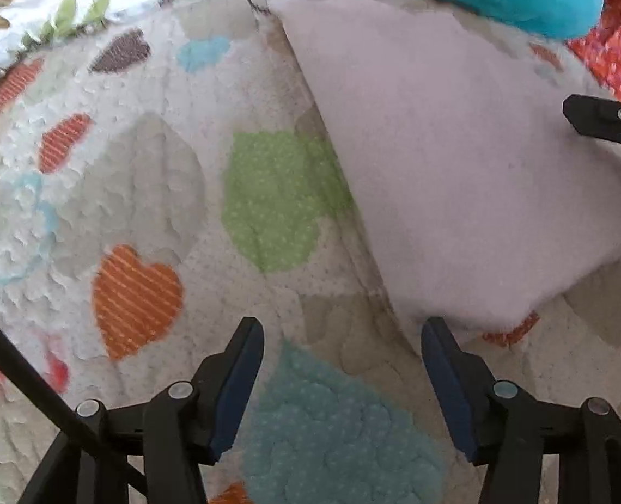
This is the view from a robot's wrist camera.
(1) what depth is the spot at (223, 481) at
(Unit: centimetres) Number only.
Solution: 11.7
(2) what depth is the spot at (369, 265) at
(Unit: centimetres) Number only.
Solution: 16.2
(3) what depth is the spot at (508, 236) at
(Unit: centimetres) Number only.
Solution: 13.8
(4) what depth is the spot at (358, 356) at
(Unit: centimetres) Number only.
Solution: 14.2
(5) what depth is the spot at (271, 387) at
(Unit: centimetres) Number only.
Solution: 13.6
(6) what depth is the spot at (582, 292) at
(Unit: centimetres) Number only.
Solution: 15.5
(7) i need the depth for the spot at (473, 244)
(Unit: centimetres) Number only.
Solution: 13.5
